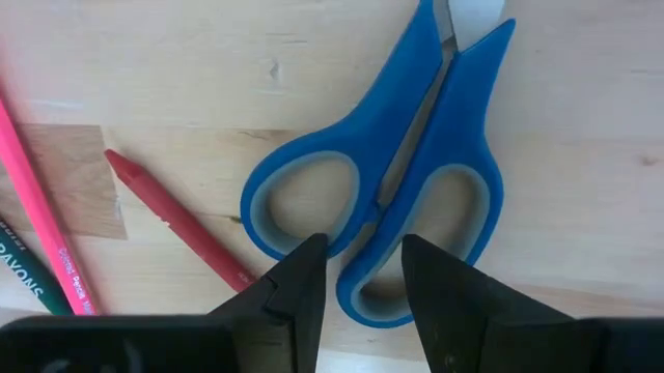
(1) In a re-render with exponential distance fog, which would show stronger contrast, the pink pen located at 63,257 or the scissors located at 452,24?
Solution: the scissors
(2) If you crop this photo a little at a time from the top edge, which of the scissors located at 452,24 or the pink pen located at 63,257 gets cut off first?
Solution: the scissors
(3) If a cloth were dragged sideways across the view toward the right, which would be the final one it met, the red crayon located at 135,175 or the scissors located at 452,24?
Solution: the scissors
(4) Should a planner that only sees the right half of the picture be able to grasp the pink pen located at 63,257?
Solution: no
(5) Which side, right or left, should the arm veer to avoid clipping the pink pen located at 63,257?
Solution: right
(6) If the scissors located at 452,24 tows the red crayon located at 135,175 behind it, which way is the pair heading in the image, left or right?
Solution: right
